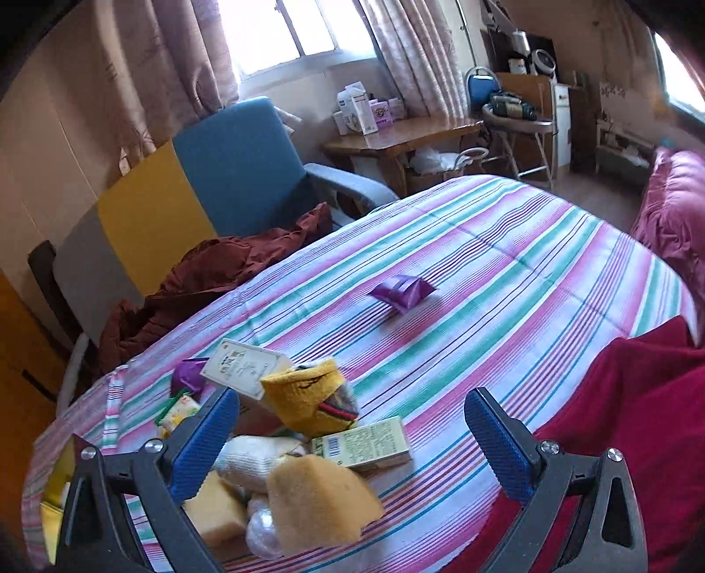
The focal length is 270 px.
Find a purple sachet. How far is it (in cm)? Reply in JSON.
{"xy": [403, 292], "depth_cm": 27.7}
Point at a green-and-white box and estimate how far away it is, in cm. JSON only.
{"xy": [365, 445], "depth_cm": 17.9}
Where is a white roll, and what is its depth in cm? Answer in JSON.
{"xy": [250, 459], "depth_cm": 17.5}
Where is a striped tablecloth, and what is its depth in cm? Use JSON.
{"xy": [506, 273], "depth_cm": 29.1}
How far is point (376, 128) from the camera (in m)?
0.97
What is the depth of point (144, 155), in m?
0.72
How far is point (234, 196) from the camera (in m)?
0.80
